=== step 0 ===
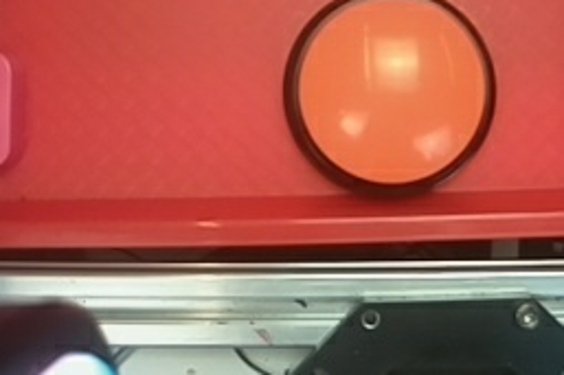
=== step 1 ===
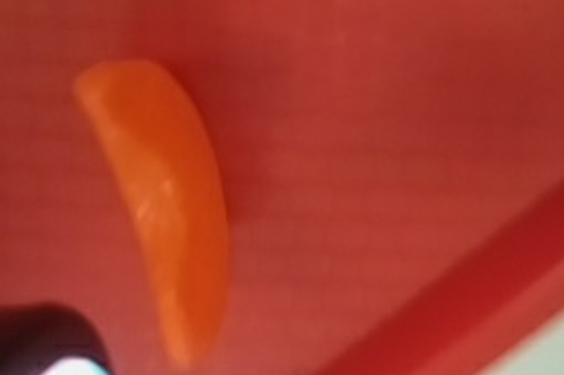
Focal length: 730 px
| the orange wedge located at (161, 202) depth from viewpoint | 5.3 inches |
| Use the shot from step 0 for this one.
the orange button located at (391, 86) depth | 11.0 inches |
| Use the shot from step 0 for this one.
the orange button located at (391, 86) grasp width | 3.2 inches |
